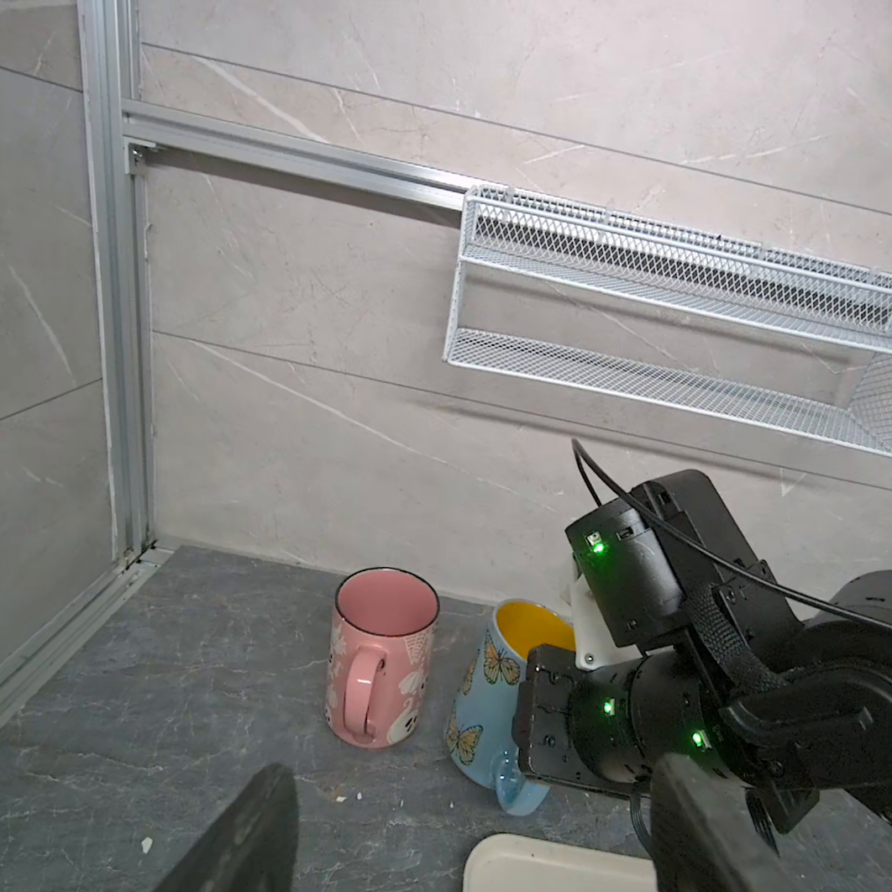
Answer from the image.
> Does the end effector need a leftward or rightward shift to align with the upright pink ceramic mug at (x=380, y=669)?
Left
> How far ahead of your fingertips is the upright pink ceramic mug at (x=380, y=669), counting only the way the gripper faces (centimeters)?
26.7 centimetres
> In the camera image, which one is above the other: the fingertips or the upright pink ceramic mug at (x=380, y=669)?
The upright pink ceramic mug at (x=380, y=669)
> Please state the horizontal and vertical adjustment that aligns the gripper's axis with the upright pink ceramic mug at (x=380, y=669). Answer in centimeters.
Left: 7.0 centimetres, then down: 23.0 centimetres
